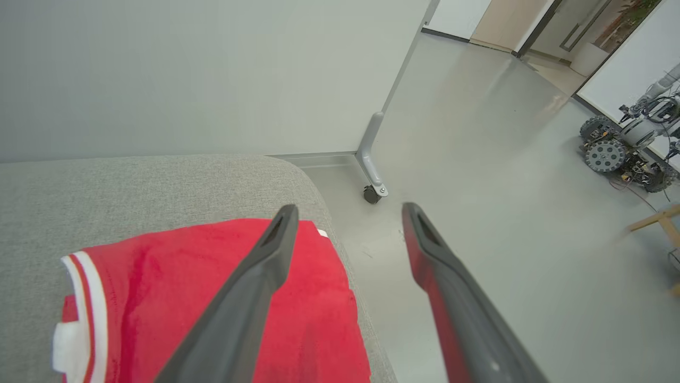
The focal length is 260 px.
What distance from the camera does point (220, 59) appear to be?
0.55m

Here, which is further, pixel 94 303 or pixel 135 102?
pixel 135 102

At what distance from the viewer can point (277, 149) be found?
31.72 inches

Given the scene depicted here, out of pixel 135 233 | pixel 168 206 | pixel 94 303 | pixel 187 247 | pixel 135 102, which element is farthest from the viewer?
pixel 135 102

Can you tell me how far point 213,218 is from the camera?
29.2 cm

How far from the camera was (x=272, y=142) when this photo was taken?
78.1cm

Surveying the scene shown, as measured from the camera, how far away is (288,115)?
2.392 ft

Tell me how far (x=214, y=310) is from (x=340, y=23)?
23.33 inches

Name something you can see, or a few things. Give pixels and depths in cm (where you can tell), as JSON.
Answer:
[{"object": "caster", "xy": [372, 195], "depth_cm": 79.4}, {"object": "pale floor", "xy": [478, 160]}, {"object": "garment", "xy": [181, 284], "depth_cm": 19.5}, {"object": "wheeled machine", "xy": [611, 149], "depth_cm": 128.8}, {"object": "grey leg", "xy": [371, 134]}]

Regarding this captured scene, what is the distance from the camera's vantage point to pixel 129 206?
27.1cm

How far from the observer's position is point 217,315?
62 millimetres

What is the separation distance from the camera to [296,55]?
1.882ft

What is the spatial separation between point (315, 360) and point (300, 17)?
0.56 metres

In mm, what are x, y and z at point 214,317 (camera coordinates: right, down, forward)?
(-29, 30, 61)

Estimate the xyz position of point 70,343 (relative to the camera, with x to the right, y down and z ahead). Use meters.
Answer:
(-0.169, 0.096, 0.155)

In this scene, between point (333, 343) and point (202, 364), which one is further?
point (333, 343)

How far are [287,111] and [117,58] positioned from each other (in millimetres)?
370

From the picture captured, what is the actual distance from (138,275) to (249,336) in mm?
182
